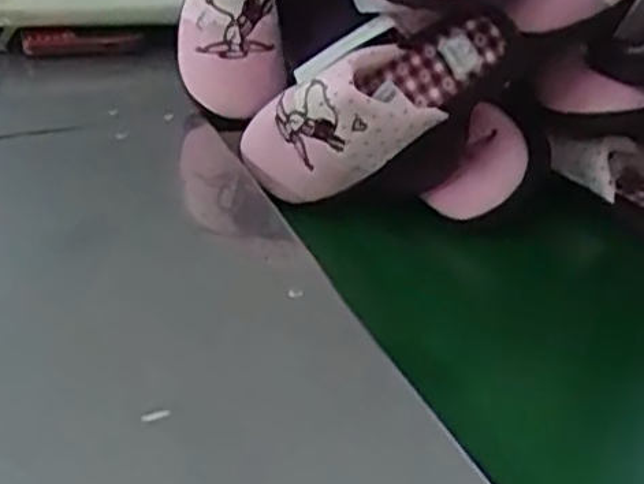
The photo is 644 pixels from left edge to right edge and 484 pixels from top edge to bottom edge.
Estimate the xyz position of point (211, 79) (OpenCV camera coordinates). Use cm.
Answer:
(-10.2, -14.9, 76.5)

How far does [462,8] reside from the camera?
2.184 ft

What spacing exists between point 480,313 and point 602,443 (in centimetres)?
15.3

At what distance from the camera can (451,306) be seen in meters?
0.735

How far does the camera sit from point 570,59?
0.739 meters

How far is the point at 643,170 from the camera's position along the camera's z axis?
2.556ft

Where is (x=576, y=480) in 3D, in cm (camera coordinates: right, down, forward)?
(22.8, 21.3, 74.7)

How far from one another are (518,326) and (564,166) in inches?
6.30

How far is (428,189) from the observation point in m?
0.744

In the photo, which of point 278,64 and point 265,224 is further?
point 278,64

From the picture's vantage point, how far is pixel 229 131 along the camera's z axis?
76.7 cm

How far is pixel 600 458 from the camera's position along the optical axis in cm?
73.1

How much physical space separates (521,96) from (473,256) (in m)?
0.155

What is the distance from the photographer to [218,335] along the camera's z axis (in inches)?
21.42

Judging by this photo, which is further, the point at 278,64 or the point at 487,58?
the point at 278,64

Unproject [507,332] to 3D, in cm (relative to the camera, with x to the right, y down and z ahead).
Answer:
(16.7, 8.1, 74.7)

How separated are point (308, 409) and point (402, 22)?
15.22 inches

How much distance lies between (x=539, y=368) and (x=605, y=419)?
69mm

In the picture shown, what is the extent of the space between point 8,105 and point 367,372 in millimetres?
568

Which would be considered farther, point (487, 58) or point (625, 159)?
point (625, 159)

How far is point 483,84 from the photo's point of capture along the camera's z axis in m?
0.697
